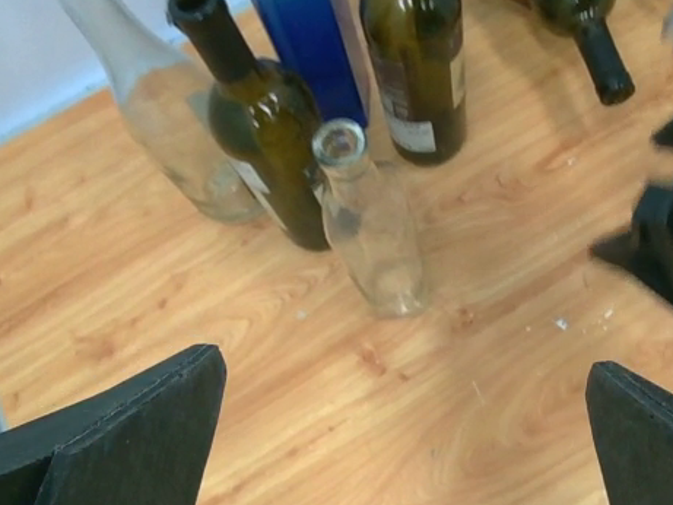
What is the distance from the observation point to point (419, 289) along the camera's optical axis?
53.6 centimetres

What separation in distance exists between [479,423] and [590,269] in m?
0.169

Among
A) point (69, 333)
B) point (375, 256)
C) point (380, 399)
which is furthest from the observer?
point (69, 333)

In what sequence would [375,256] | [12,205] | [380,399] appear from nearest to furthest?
[375,256] → [380,399] → [12,205]

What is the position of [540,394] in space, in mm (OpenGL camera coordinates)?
(173, -120, -511)

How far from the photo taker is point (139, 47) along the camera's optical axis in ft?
1.464

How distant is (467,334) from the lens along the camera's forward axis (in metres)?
0.544

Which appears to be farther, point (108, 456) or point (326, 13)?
point (326, 13)

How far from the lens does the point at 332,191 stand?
1.239 feet

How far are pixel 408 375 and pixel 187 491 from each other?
0.428m

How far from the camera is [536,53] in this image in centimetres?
63.1

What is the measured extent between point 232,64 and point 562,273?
33.3 centimetres

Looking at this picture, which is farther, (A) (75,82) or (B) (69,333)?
(A) (75,82)

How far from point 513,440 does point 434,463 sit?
6.8cm

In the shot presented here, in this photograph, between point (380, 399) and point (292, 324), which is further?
point (292, 324)

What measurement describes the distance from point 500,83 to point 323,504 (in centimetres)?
43.1

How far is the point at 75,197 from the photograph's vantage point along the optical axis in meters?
0.684

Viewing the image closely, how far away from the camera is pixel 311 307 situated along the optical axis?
585 mm

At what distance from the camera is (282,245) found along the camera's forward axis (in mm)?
614

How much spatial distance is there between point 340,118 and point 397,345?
227 millimetres

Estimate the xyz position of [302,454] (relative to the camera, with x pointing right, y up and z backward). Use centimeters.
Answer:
(-2.8, -17.3, -53.8)

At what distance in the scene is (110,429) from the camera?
0.321 feet

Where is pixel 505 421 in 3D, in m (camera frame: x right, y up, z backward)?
(0.142, -0.141, -0.510)
